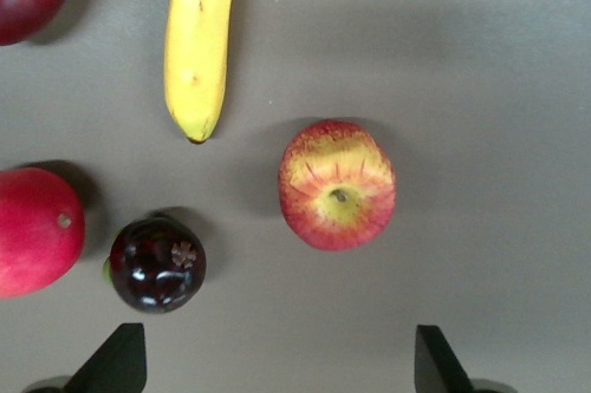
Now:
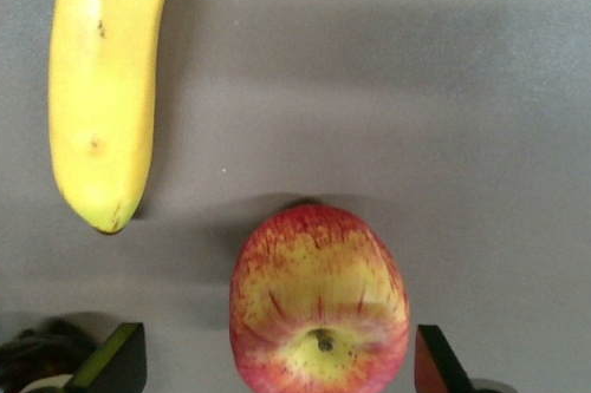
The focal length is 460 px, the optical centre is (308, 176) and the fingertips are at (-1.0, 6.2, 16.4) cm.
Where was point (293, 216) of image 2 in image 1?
[318, 127]
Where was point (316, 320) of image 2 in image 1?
[335, 179]
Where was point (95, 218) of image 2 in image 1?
[191, 130]
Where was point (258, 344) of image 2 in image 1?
[299, 197]
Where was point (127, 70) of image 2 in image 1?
[215, 31]
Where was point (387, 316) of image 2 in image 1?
[379, 178]
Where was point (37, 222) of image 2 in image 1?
[147, 142]
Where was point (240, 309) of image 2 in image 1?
[287, 178]
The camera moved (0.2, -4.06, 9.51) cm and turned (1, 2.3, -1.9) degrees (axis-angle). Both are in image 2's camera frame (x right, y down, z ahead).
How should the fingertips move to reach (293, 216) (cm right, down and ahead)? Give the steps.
Match in image 1: (318, 127)
Lens distortion: small
With the camera's turn undone = (318, 127) rotated by (-1, -2.3, 1.9) degrees = (301, 135)
Disparity in y = 135 - 216 = -81 px
Pixels from centre = 135 - 176 = -41 px
Depth = (focal length * move down - pixels from centre * move ahead) / disparity = (460 * (-4.06) - (-41) * 9.51) / (-81) = (-1867.6 - (-389.91)) / (-81) = -1477.69 / (-81) = 18.2 cm
Right of the camera = (x - centre x) * depth / focal length = (293 - 308) * 18.2 / 460 = -0.6 cm
Down from the camera = (y - centre y) * depth / focal length = (216 - 176) * 18.2 / 460 = 1.6 cm
Offset = (right, down, depth) - fingertips = (-0.6, 1.6, 18.2) - (-1.0, 6.2, 16.4) = (0.4, -4.6, 1.8) cm
Would closing now pinch that exact spot? no
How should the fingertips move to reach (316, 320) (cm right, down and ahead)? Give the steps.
Match in image 1: (335, 179)
Lens distortion: small
With the camera's turn undone = (335, 179) rotated by (-1, -2.3, 1.9) degrees = (316, 188)
Disparity in y = 188 - 320 = -132 px
Pixels from centre = 188 - 176 = 12 px
Depth = (focal length * move down - pixels from centre * move ahead) / disparity = (460 * (-4.06) - 12 * 9.51) / (-132) = (-1867.6 - 114.12) / (-132) = -1981.72 / (-132) = 15.0 cm
Right of the camera = (x - centre x) * depth / focal length = (316 - 308) * 15.0 / 460 = 0.3 cm
Down from the camera = (y - centre y) * depth / focal length = (320 - 176) * 15.0 / 460 = 4.7 cm
Offset = (right, down, depth) - fingertips = (0.3, 4.7, 15.0) - (-1.0, 6.2, 16.4) = (1.3, -1.5, -1.4) cm
Would closing now pinch that exact spot? maybe
